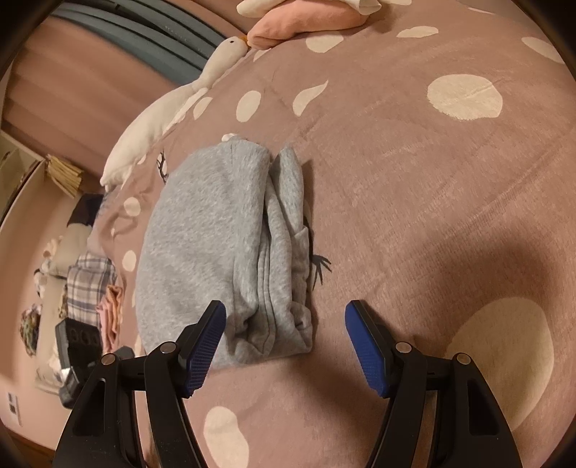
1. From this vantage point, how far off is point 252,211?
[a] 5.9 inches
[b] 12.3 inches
a
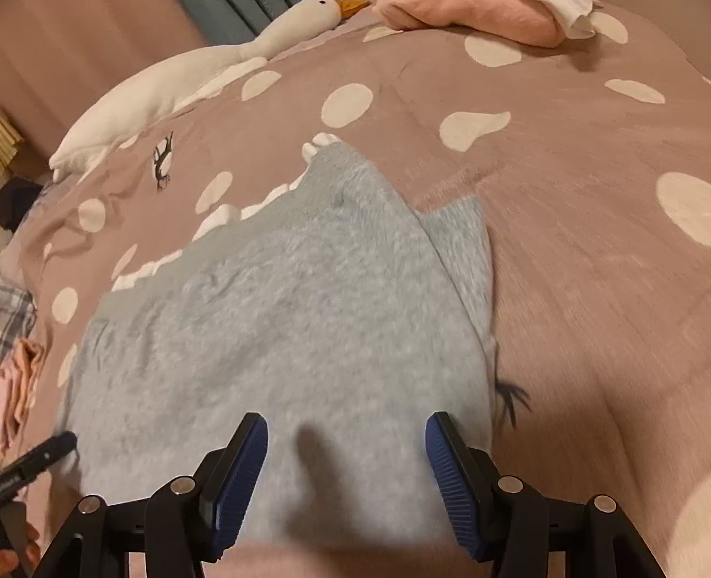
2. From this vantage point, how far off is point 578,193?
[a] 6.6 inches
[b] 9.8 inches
a
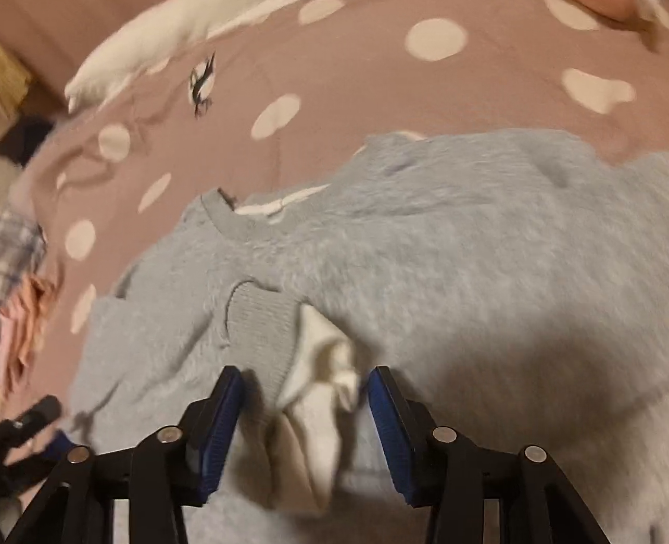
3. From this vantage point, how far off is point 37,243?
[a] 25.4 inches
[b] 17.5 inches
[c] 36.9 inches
a
